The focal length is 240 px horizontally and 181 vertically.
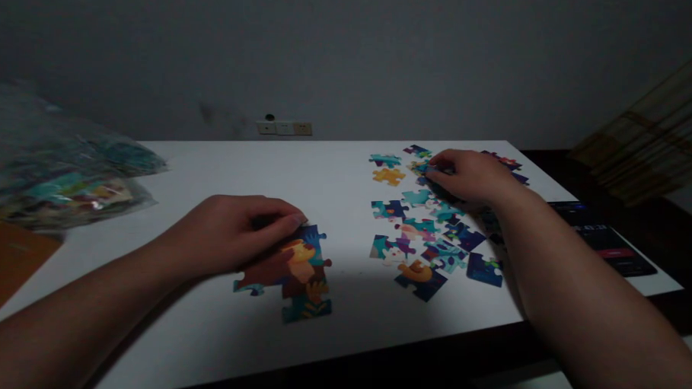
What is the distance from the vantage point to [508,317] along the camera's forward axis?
213 millimetres

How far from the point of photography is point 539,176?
40.4 centimetres

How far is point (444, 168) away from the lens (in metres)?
0.364

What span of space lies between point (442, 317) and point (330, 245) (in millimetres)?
161

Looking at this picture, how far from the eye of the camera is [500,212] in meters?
0.254

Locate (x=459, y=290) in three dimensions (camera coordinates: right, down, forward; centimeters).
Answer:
(12.6, 14.2, 23.6)

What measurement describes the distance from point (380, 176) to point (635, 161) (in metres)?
1.923

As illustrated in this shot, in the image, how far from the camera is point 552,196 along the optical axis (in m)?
0.361

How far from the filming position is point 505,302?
225mm

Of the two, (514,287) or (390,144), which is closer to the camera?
(514,287)

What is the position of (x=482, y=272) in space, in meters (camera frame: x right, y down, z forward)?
(0.164, 0.124, 0.253)

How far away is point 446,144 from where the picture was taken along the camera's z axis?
52.2cm

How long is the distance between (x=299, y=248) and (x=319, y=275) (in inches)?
1.98

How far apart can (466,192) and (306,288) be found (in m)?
0.247

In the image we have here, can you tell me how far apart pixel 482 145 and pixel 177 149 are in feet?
1.924

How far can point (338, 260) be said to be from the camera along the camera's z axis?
27.3 cm

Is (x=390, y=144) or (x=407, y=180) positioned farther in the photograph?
(x=390, y=144)

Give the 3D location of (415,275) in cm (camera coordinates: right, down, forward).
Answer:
(8.0, 12.3, 25.2)

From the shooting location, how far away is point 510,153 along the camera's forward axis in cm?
47.1

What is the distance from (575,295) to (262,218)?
0.991ft
